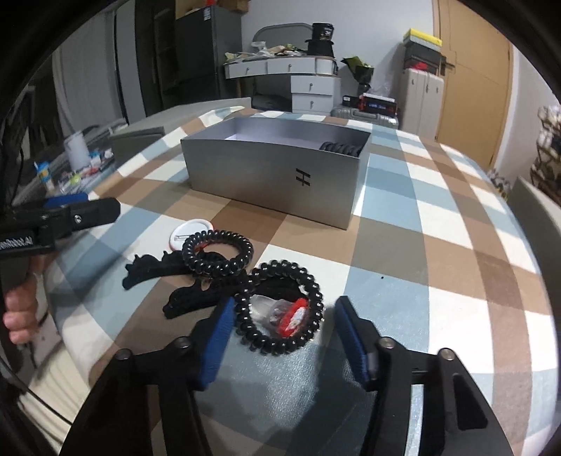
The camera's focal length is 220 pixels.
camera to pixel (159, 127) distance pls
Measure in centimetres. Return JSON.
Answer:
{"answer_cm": 37.9}
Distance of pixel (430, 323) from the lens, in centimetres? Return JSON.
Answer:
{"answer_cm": 11.1}
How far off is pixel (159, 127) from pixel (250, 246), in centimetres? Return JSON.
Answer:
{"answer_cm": 44.0}
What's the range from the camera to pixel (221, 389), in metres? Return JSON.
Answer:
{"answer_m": 0.091}
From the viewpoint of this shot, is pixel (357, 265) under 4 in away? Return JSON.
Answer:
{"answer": false}
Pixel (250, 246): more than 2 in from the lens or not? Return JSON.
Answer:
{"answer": true}
